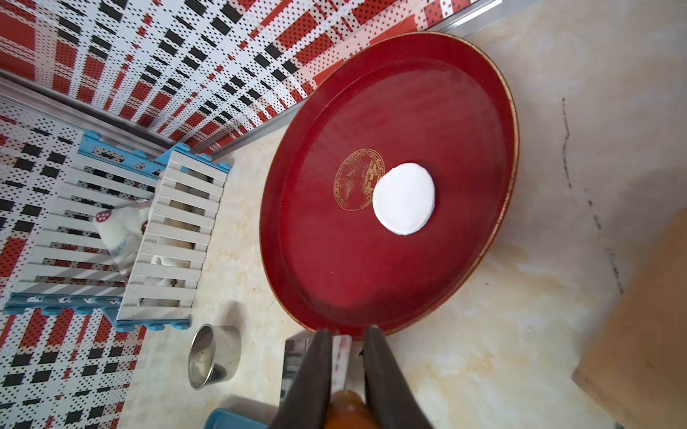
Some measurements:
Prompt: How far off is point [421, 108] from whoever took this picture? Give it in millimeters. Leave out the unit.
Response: 247

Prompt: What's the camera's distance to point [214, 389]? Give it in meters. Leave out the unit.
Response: 0.336

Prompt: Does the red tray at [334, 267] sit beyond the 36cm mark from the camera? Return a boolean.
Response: False

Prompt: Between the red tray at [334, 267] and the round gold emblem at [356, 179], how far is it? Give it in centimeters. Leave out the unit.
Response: 9.5

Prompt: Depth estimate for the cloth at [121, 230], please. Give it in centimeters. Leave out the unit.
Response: 54.2

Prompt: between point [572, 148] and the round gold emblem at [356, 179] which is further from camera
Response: round gold emblem at [356, 179]

